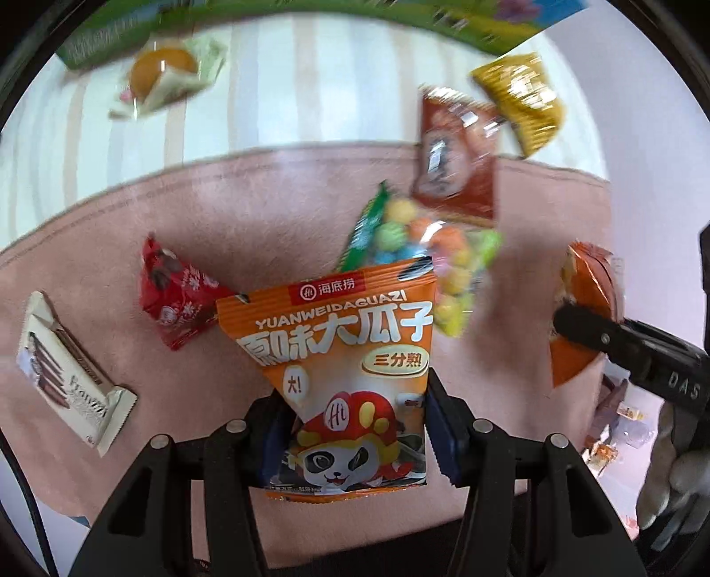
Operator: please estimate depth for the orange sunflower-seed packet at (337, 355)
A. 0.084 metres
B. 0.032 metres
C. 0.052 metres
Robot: A
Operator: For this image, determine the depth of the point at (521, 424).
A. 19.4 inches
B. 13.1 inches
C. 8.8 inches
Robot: C
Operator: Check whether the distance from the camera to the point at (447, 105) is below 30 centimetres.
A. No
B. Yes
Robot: B
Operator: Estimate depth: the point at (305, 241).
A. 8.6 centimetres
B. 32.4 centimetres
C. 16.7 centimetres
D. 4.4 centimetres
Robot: C
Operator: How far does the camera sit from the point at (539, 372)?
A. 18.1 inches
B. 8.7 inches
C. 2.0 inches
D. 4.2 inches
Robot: B
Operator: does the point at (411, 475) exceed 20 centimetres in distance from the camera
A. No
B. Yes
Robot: A
